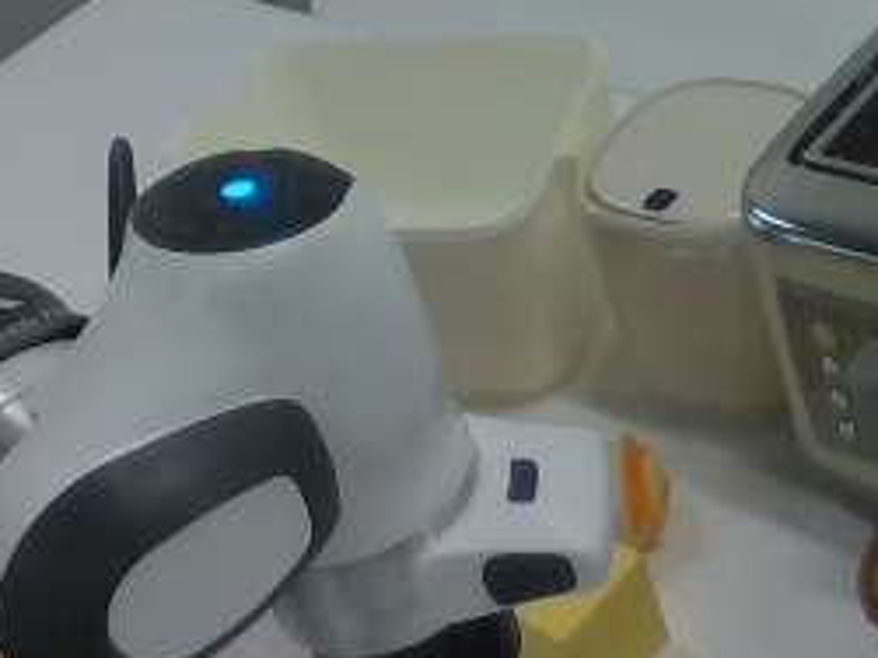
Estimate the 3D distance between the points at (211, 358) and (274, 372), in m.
0.021
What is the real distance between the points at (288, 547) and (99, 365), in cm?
8.2
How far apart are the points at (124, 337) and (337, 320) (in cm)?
6.6
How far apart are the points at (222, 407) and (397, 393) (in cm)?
6.4
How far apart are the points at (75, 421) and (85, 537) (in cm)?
3.6
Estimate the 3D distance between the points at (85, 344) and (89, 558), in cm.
6.8
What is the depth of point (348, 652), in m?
0.741
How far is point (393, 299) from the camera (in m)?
0.692
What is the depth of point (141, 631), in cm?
63.8
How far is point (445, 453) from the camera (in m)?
0.730
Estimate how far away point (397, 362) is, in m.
0.694
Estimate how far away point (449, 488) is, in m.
0.730
